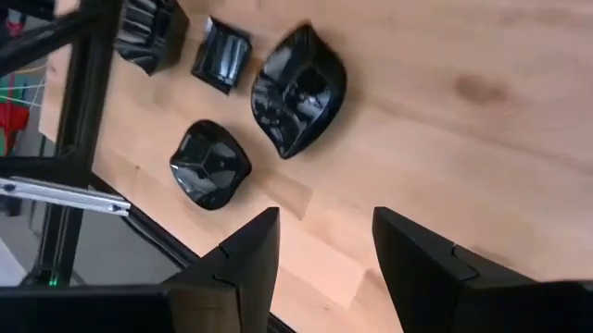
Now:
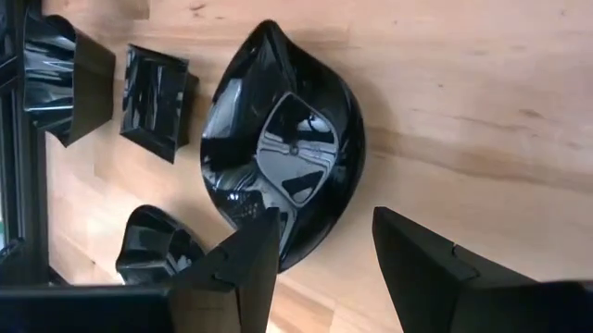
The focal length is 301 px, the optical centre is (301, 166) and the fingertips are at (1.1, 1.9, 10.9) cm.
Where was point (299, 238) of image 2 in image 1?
[301, 144]
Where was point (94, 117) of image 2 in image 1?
[169, 60]
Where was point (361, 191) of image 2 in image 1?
[338, 120]
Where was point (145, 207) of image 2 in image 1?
[204, 121]
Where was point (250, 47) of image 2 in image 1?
[293, 37]
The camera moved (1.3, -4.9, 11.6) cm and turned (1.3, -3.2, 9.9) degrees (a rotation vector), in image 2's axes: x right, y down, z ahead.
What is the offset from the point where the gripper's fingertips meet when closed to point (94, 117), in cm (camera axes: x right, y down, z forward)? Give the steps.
In image 1: (169, 60)
Lens distortion: small
Without the rotation = (169, 60) rotated by (-1.3, 3.2, -9.9) degrees = (174, 92)
Disparity in x = 174 - 94 = 80 px
Pixels from centre = 174 - 301 = -127 px
Depth = (focal length * move right - pixels from centre * move ahead) / disparity = (301 * 1.3 - (-127) * 11.6) / 80 = (391.3 - (-1473.2)) / 80 = 1864.5 / 80 = 23.3 cm
Right of the camera ≈ -16.3 cm
Down from the camera ≈ -3.8 cm
Offset = (right, down, depth) - fingertips = (-16.3, -3.8, 23.3) - (1.1, 1.9, 10.9) = (-17.4, -5.7, 12.4) cm
Would the fingertips close on that exact spot? no
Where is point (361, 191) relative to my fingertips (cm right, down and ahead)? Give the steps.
In image 1: (338, 120)
Lens distortion: small
Without the rotation = (338, 120) rotated by (-1.3, 3.2, -9.9) degrees = (347, 119)
Disparity in y = 119 - 191 = -72 px
Pixels from centre = 119 - 166 = -47 px
Depth = (focal length * move down - pixels from centre * move ahead) / disparity = (301 * (-4.9) - (-47) * 11.6) / (-72) = (-1474.9 - (-545.2)) / (-72) = -929.7 / (-72) = 12.9 cm
Right of the camera = (x - centre x) * depth / focal length = (361 - 301) * 12.9 / 301 = 2.6 cm
Down from the camera = (y - centre y) * depth / focal length = (191 - 166) * 12.9 / 301 = 1.1 cm
Offset = (right, down, depth) - fingertips = (2.6, 1.1, 12.9) - (1.1, 1.9, 10.9) = (1.5, -0.8, 2.0) cm
Would the fingertips close on that exact spot? no
